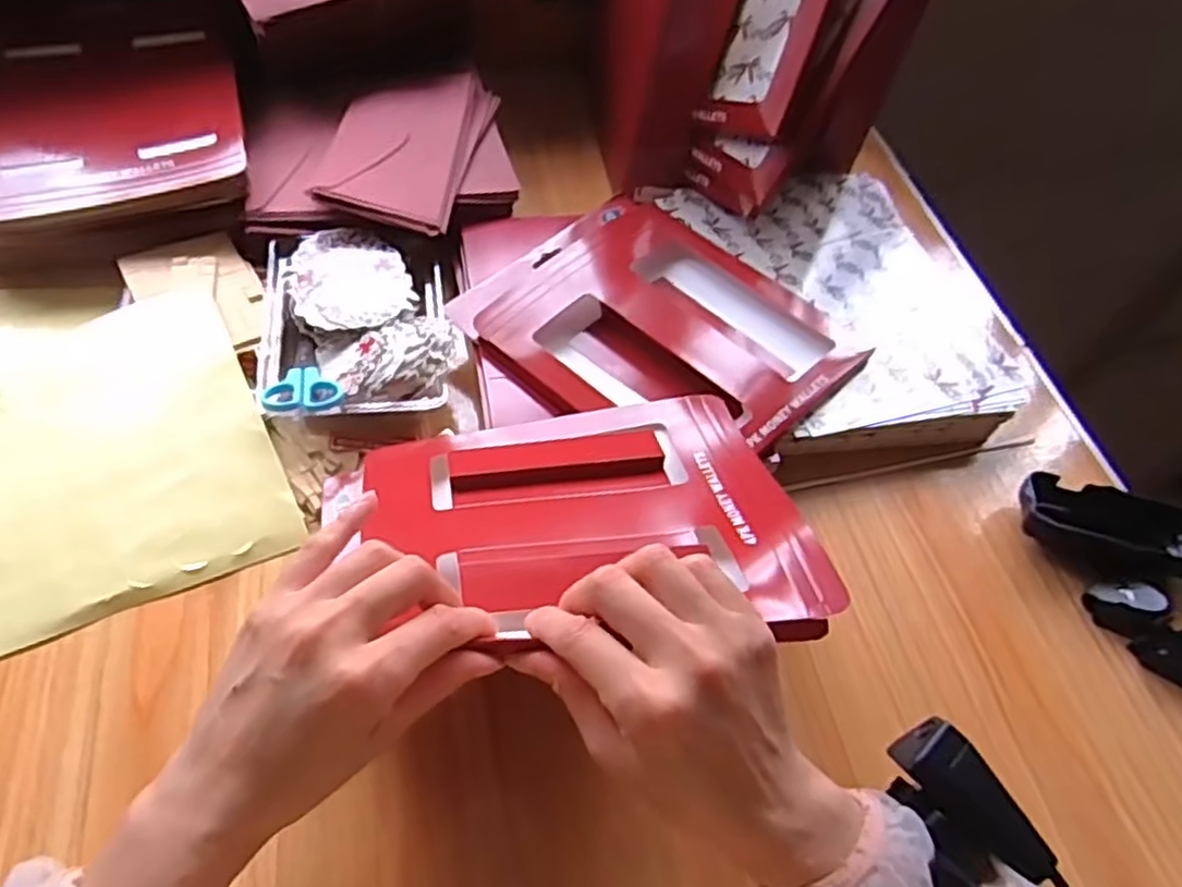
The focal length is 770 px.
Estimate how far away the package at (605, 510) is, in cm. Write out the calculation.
Edges: (363, 533), (813, 530)
True size ≈ 24.4 cm
Apparent size = √((813 − 363)² + (533 − 530)²) = 450 px
Distance = focal length × true size ÷ apparent size = 770 × 24.4 ÷ 450 = 41.8 cm
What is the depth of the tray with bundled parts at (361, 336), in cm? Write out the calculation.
Edges: (258, 354), (467, 353)
True size ≈ 15.0 cm
Apparent size = √((467 − 258)² + (354 − 353)²) = 209 px
Distance = focal length × true size ÷ apparent size = 770 × 15.0 ÷ 209 = 55.3 cm
